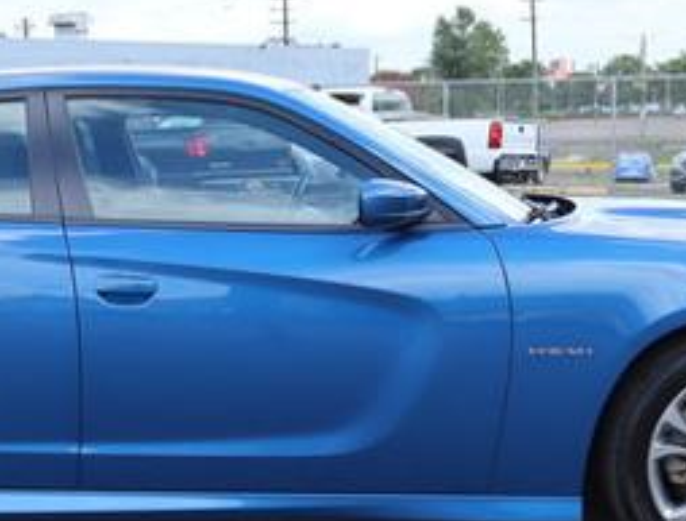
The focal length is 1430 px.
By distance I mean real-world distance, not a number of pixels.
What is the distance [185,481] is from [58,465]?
38 cm

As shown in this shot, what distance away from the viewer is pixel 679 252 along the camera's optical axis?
4.31 meters

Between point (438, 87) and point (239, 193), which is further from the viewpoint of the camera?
point (438, 87)

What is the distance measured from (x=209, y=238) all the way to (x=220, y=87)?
0.50 meters

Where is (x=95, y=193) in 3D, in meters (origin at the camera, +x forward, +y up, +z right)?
(4.25, 0.20, -0.74)

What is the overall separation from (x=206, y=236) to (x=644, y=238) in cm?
129

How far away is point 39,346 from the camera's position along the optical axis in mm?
4101

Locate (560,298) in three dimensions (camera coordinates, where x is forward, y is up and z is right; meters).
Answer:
(4.19, -0.11, 0.62)

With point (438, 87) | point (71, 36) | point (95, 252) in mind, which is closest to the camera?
point (95, 252)

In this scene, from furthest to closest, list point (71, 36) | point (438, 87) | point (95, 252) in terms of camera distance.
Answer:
point (71, 36) > point (438, 87) > point (95, 252)

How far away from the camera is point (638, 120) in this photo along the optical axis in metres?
39.1

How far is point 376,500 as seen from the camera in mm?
4254

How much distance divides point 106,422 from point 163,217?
2.08 feet

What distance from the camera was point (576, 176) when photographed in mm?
38018

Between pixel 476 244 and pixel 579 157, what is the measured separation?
36.9 m

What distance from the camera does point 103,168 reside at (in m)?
4.28

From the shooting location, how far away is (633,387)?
4.29 meters

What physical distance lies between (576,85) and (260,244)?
34.3m

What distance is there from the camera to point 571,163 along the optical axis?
131 ft

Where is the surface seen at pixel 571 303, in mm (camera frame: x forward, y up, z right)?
(4194, -126, 647)

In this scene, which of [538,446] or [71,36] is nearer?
[538,446]

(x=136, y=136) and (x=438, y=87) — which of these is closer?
(x=136, y=136)

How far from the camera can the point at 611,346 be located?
4202 mm
